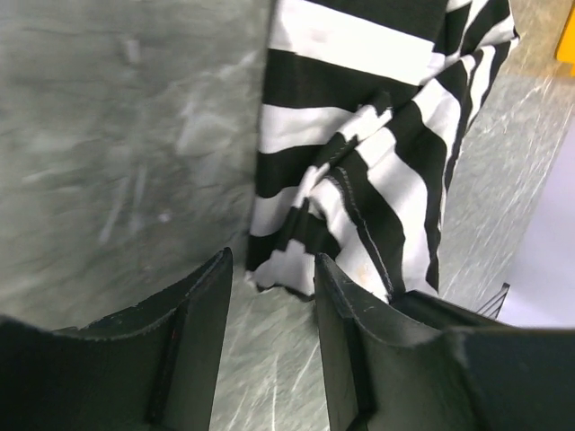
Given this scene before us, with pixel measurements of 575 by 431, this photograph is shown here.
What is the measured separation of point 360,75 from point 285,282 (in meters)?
0.094

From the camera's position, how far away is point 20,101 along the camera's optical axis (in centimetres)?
9.0

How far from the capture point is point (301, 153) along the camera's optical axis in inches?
5.99

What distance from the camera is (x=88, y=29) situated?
94 mm

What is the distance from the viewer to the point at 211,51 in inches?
4.65

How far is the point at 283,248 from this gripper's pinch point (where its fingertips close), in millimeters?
7

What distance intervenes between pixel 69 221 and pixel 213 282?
49mm

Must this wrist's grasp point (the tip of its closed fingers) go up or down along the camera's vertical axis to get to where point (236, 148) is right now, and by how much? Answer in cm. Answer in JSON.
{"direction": "up", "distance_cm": 4.5}

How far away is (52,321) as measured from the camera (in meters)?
0.117

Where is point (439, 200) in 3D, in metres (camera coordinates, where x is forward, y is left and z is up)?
(0.170, -0.075, 0.008)

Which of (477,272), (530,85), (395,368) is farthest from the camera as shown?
(477,272)

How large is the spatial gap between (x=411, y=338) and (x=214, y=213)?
0.322ft

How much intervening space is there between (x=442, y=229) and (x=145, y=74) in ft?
0.933

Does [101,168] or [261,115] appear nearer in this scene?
[101,168]

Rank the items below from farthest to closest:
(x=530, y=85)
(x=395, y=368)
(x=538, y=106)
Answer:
(x=538, y=106)
(x=530, y=85)
(x=395, y=368)

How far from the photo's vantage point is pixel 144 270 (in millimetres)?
133

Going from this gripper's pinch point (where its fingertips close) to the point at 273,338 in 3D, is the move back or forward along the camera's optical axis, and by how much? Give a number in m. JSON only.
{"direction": "forward", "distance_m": 0.057}

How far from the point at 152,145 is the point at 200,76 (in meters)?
0.029

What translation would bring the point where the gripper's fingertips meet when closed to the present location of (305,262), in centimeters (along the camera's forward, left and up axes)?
(0.5, -1.4, -0.2)

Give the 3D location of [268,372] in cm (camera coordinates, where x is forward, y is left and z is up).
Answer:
(21.6, 1.1, -9.5)

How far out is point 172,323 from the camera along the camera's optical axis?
76mm

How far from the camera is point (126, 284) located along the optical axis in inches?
5.12

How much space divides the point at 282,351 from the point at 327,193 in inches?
4.55

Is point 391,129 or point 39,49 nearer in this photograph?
point 39,49

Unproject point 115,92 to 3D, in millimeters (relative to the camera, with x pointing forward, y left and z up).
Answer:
(104, 51, 38)

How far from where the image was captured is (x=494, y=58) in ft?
0.692

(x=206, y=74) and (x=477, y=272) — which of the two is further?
(x=477, y=272)
